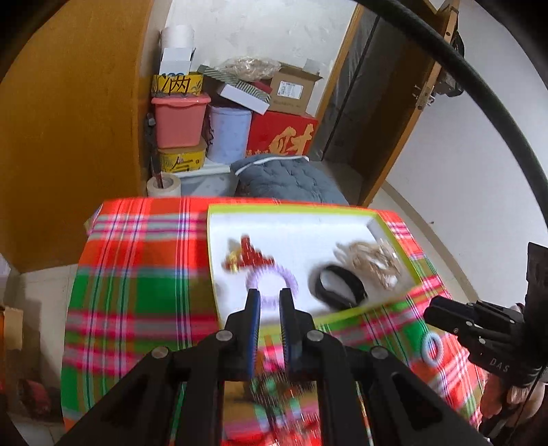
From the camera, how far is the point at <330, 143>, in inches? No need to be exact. 68 inches
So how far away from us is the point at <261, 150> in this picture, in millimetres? 1027 millimetres
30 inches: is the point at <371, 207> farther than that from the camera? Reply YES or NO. YES
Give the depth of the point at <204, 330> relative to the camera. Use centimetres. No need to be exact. 18 centimetres
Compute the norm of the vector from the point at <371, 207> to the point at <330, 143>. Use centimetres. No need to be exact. 69 centimetres
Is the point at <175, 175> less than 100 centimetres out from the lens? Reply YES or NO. YES
